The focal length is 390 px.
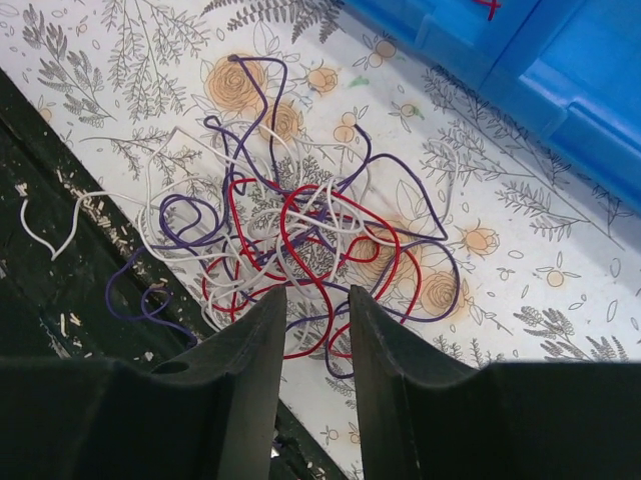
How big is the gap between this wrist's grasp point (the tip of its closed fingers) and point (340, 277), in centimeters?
9.1

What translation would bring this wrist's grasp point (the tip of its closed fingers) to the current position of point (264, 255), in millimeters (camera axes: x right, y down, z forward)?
(-33, -12, 96)

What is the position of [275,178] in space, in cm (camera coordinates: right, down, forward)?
(-2.8, -4.2, 24.8)

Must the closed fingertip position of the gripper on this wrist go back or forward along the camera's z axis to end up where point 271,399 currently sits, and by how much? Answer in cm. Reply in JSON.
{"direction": "back", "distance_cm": 4.8}

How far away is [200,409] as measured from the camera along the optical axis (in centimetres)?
4.8

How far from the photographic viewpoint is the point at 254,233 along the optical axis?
24.8cm

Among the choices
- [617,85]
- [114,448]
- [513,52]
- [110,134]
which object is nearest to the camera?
[114,448]

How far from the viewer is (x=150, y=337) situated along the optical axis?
255 millimetres

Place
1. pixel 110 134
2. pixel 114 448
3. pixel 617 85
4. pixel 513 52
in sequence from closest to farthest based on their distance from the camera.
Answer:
pixel 114 448, pixel 513 52, pixel 617 85, pixel 110 134

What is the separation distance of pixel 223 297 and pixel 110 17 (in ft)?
0.695

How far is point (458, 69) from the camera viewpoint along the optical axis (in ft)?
0.683

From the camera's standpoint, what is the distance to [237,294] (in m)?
0.246

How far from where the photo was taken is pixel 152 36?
26.7 centimetres

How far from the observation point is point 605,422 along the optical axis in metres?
0.031

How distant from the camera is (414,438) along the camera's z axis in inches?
2.18

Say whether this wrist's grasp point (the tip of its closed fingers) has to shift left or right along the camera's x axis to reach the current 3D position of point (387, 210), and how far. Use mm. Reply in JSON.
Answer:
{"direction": "right", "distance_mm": 42}

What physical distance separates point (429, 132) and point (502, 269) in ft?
0.305

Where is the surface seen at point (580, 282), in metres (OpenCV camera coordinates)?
(0.149, 0.022, 0.224)

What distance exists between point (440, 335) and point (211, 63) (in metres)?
0.227

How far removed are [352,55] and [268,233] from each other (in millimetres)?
125

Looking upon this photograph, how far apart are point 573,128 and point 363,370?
0.556 ft

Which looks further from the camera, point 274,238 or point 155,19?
point 155,19

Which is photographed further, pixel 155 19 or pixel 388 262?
pixel 155 19

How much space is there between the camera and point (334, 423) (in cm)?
23.3

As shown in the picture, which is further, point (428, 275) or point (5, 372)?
point (428, 275)

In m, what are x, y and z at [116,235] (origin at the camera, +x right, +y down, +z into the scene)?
(-0.138, -0.006, 0.264)

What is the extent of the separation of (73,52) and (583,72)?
1.093ft
